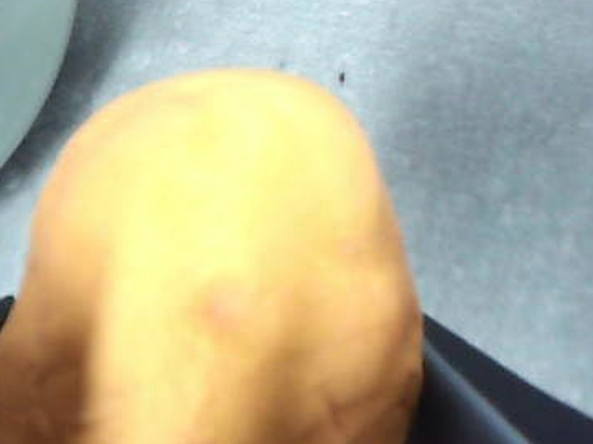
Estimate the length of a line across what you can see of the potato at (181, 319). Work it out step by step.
Real span ≈ 5.6 cm
Endpoints: (9, 319), (422, 319)
Span in pixels = 422 − 9 = 413 px
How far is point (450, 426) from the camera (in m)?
0.101
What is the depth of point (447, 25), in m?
0.284
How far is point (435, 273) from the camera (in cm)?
26.7
